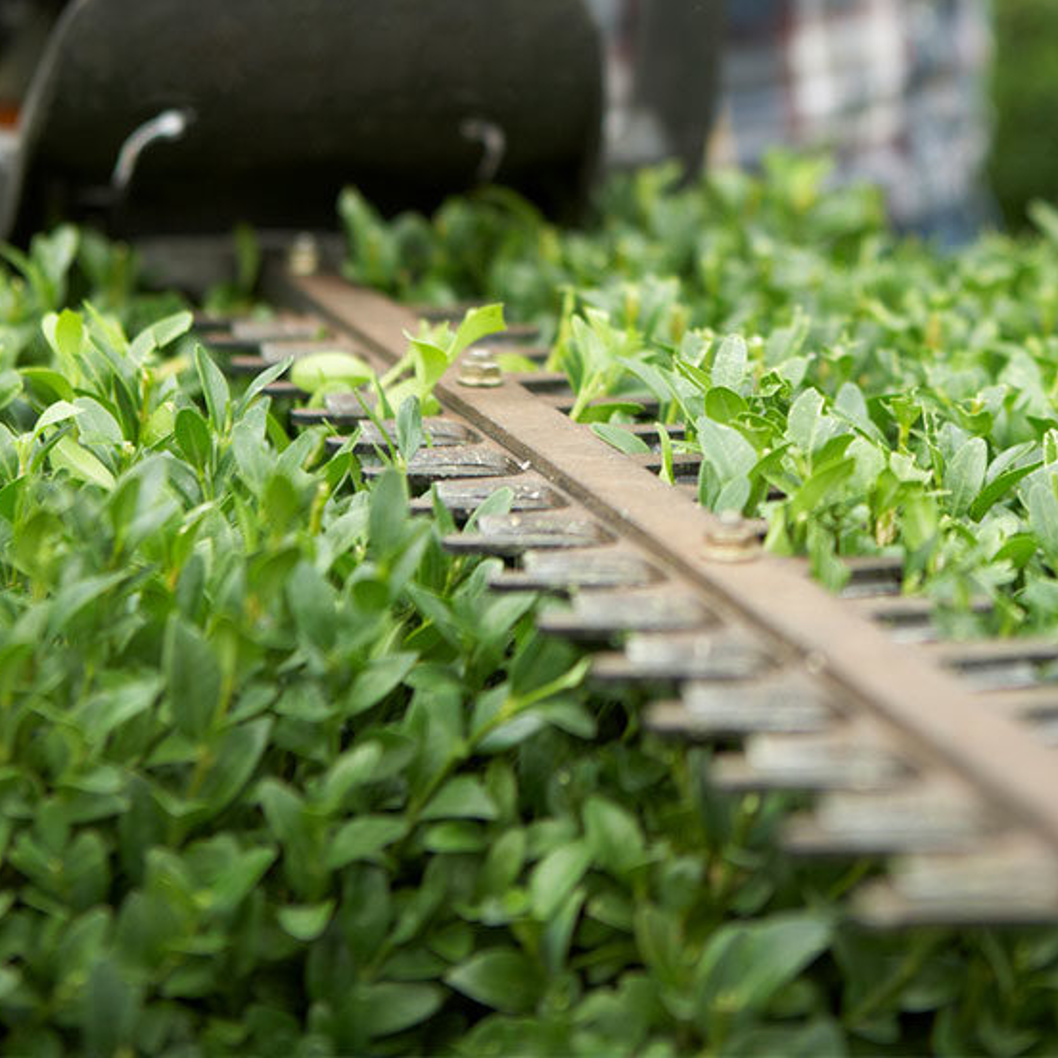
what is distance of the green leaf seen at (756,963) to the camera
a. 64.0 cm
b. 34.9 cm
a
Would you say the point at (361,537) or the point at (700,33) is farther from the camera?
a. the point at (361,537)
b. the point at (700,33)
b
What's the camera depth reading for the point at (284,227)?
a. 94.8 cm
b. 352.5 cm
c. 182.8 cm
a
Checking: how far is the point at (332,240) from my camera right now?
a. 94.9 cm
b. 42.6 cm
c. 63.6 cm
a
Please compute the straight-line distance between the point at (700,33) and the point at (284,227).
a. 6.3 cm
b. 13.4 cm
b
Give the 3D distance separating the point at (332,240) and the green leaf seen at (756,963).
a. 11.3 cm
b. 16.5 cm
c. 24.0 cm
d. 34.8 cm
d
